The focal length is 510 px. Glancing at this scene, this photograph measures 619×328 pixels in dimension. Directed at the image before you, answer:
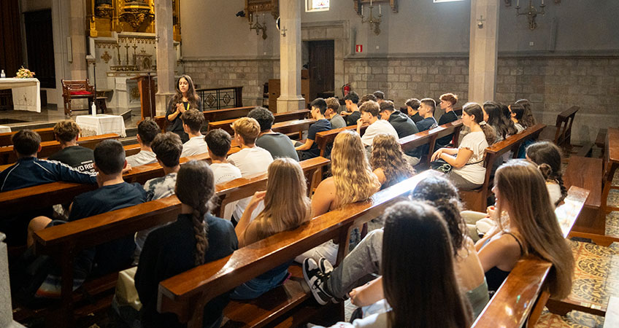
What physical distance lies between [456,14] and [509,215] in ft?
34.7

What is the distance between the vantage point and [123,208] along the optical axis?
108 inches

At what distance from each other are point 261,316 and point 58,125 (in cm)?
268

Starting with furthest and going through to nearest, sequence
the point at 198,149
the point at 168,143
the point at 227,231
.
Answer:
the point at 198,149, the point at 168,143, the point at 227,231

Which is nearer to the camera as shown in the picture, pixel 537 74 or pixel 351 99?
pixel 351 99

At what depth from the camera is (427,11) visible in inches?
481

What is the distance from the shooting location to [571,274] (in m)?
2.27

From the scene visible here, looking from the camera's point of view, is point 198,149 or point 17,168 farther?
point 198,149

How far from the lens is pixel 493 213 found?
302 cm

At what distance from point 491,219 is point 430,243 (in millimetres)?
1803

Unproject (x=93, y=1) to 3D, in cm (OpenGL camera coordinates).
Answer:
(-575, 433, -1356)

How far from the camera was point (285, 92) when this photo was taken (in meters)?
10.9

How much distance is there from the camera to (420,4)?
40.2ft

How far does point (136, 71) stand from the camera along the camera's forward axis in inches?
545

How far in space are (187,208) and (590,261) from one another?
3.49 metres

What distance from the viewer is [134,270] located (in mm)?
2451

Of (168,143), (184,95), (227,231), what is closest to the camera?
(227,231)

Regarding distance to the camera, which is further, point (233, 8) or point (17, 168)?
point (233, 8)

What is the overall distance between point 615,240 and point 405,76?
8814 mm

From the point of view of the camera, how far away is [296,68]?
428 inches

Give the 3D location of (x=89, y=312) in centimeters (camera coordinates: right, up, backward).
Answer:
(-118, -79, -273)

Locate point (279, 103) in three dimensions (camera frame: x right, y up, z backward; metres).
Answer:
(-0.65, 1.31, -10.96)

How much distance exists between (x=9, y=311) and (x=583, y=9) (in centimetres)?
1123
